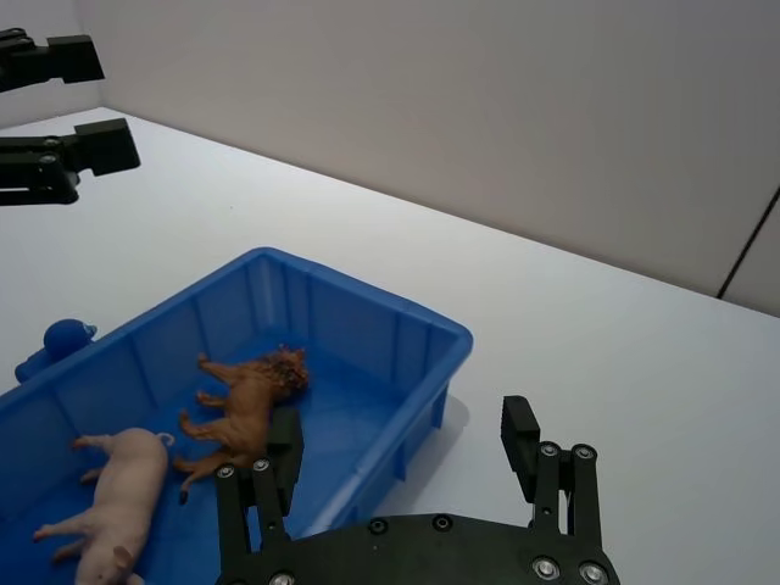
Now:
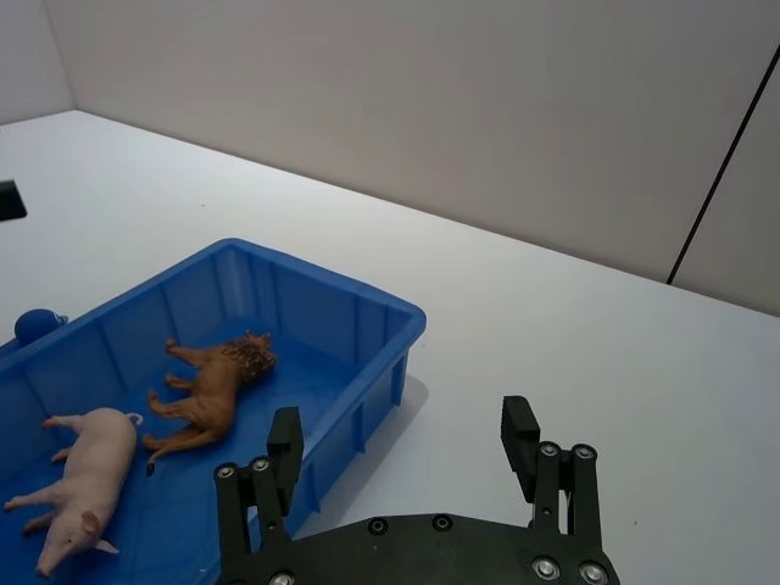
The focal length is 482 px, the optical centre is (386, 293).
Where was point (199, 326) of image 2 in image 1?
[230, 338]
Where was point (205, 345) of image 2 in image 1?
[236, 358]
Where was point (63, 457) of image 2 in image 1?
[93, 479]
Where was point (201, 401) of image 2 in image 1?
[234, 422]
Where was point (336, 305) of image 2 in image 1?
[375, 321]
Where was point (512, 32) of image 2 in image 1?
[559, 30]
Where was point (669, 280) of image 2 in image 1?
[720, 294]
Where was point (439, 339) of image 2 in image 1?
[478, 355]
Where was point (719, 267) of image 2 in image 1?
[777, 282]
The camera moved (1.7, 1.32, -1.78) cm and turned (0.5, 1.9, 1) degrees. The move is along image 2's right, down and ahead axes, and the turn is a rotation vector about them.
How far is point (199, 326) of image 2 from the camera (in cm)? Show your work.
Same point in image 1: (230, 338)
Lens distortion: small
Corrected for the turn = (230, 338) rotated by (-0.5, -1.9, -1) degrees = (213, 346)
Disparity in y = 346 - 326 = 20 px
Pixels from centre = 346 - 293 = 53 px
Depth = (focal length * move down - pixels from centre * move ahead) / disparity = (482 * 1.32 - 53 * (-1.78)) / 20 = (636.24 - (-94.34)) / 20 = 730.58 / 20 = 36.5 cm
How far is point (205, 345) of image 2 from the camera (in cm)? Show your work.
Same point in image 1: (236, 358)
Lens distortion: small
Corrected for the turn = (236, 358) rotated by (-0.5, -1.9, -1) degrees = (219, 366)
Disparity in y = 366 - 345 = 21 px
Pixels from centre = 366 - 293 = 73 px
Depth = (focal length * move down - pixels from centre * move ahead) / disparity = (482 * 1.32 - 73 * (-1.78)) / 21 = (636.24 - (-129.94)) / 21 = 766.18 / 21 = 36.5 cm
